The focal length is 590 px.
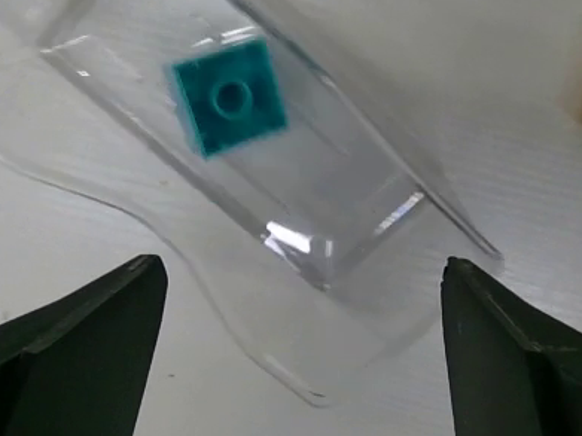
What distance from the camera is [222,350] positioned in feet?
0.876

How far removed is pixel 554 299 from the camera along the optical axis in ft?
0.806

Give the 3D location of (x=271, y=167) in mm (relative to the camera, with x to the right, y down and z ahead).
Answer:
(-7, -20, 229)

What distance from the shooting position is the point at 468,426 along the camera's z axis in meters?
0.112

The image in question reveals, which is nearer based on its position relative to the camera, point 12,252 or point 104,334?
point 104,334

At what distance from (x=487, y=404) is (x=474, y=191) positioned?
0.468 ft

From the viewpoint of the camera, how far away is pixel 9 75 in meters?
0.221

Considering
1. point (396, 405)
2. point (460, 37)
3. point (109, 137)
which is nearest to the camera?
point (460, 37)

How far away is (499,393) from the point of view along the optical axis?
0.089 metres

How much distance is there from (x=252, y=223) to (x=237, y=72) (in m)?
0.077

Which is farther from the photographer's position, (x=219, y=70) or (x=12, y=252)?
(x=12, y=252)

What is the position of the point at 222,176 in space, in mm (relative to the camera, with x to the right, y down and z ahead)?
(-27, -17, 232)

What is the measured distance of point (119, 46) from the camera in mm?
214

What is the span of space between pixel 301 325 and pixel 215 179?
0.076 meters

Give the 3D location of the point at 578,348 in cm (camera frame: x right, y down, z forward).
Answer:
(4.2, 1.9, 8.4)

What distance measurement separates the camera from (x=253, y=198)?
235mm

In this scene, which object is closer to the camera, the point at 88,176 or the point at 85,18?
the point at 85,18

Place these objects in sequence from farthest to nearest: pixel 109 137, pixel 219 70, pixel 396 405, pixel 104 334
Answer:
1. pixel 396 405
2. pixel 109 137
3. pixel 219 70
4. pixel 104 334

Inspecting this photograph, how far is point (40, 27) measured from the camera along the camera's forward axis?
21.3cm

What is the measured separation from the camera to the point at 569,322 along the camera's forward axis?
0.819 ft

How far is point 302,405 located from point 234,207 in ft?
0.345

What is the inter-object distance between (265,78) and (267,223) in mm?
75

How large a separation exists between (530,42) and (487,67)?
0.056 ft
